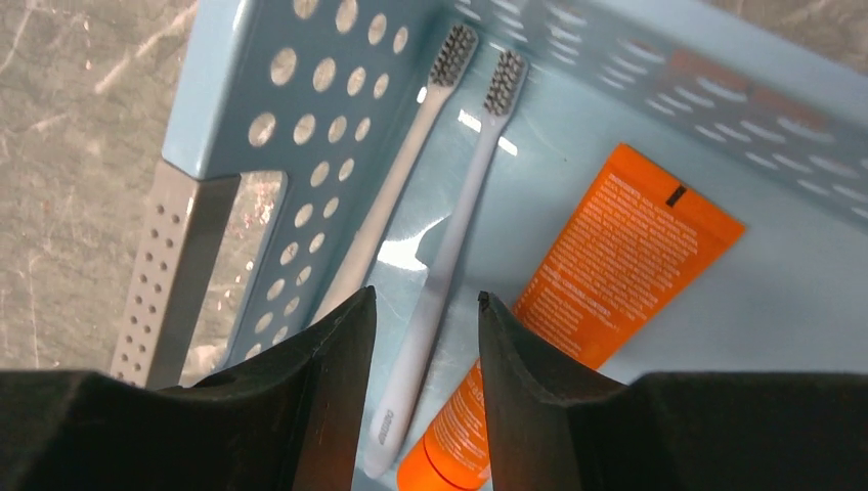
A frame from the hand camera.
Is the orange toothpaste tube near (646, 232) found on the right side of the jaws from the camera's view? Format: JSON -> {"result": true}
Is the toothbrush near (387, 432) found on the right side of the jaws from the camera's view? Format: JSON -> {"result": false}
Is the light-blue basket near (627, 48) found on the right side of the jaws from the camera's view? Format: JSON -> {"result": true}
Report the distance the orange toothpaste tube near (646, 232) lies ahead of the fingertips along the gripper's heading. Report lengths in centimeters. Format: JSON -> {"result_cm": 0.9}
